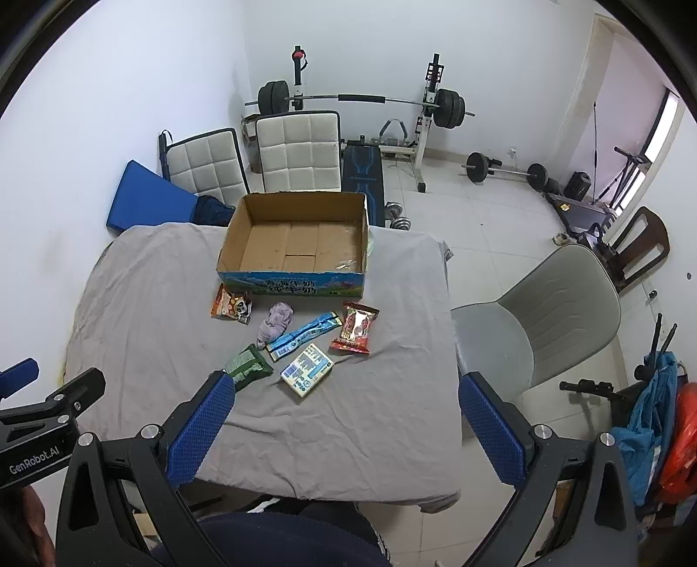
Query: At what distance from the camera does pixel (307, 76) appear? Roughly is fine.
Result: About 60 in from the camera.
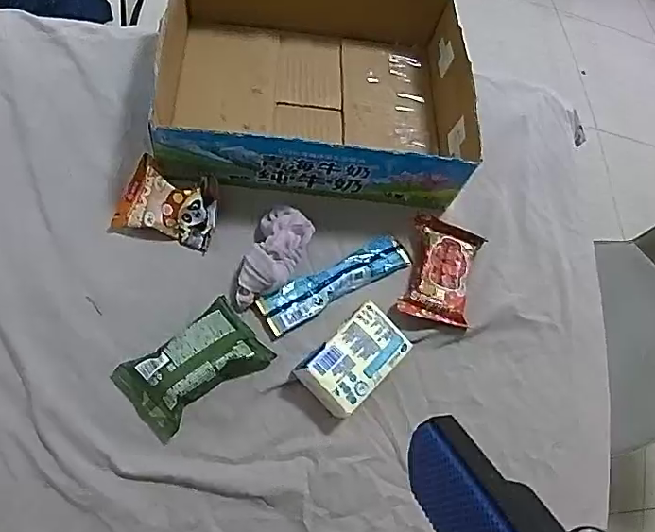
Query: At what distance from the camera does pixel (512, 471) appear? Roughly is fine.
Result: About 21 in from the camera.
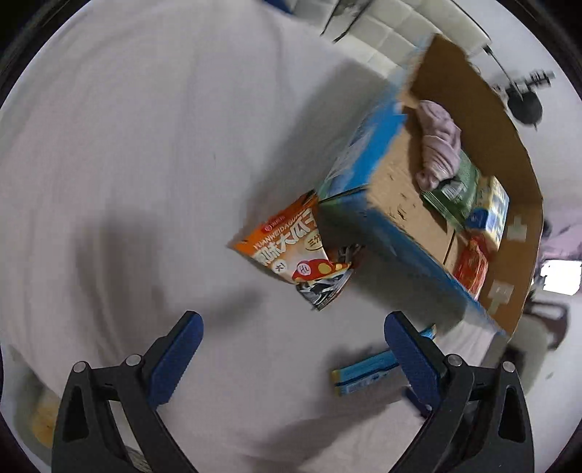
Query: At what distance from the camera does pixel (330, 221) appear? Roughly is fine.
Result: About 8 in from the camera.
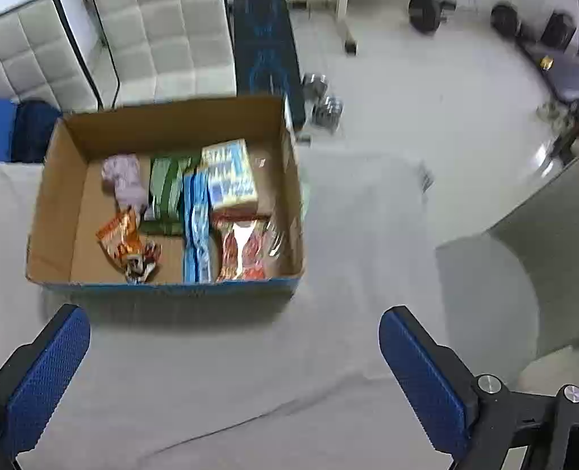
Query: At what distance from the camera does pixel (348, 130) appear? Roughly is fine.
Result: About 56 in from the camera.
